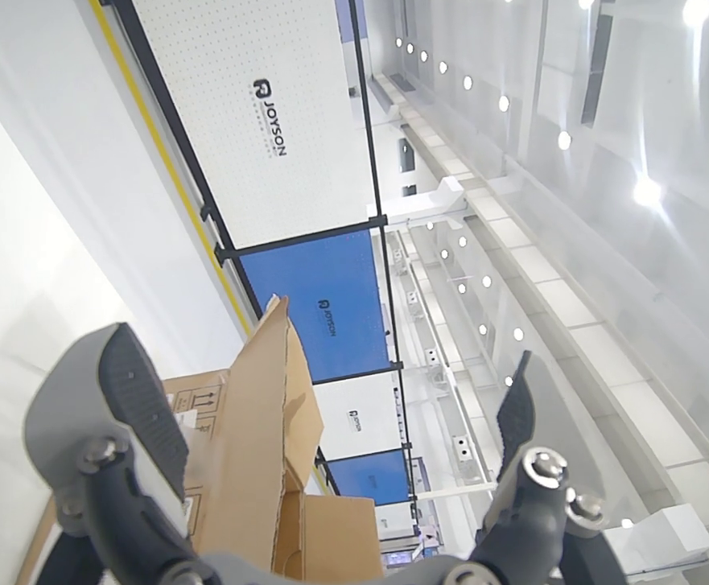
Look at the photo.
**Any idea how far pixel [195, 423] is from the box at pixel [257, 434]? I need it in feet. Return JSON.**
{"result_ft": 0.4}

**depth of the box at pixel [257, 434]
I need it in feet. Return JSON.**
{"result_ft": 0.8}

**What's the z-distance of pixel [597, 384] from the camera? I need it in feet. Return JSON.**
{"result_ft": 17.9}

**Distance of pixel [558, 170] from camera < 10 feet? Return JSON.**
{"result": false}

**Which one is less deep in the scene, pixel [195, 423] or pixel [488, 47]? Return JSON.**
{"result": "pixel [195, 423]"}

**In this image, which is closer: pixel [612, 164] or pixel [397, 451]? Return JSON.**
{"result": "pixel [397, 451]"}

